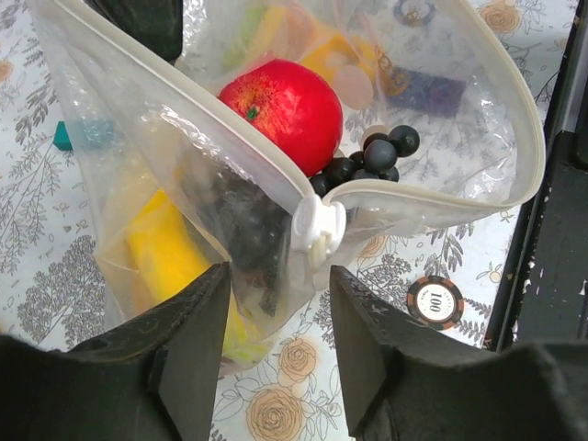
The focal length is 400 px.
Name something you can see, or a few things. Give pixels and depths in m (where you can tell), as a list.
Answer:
- red apple (283, 101): 0.216 m
- zipper (538, 140)

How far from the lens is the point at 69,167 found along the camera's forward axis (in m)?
0.361

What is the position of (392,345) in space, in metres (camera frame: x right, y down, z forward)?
(0.018, 0.023, 0.073)

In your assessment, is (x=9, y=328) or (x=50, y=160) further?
(x=50, y=160)

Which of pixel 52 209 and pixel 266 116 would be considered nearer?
pixel 266 116

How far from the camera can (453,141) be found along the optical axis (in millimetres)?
338

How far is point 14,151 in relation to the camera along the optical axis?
0.371 m

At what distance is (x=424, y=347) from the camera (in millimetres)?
74

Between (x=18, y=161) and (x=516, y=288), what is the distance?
445 mm

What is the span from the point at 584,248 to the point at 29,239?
44.7cm

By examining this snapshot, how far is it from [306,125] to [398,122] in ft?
0.519

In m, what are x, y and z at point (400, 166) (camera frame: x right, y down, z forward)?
(0.088, -0.045, 0.333)

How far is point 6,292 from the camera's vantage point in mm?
319

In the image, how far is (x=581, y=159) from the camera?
1.032 ft

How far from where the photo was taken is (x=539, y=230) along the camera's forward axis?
304 millimetres

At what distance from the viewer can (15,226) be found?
341mm

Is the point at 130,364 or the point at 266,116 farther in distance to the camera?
the point at 266,116

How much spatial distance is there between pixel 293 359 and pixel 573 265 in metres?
0.216
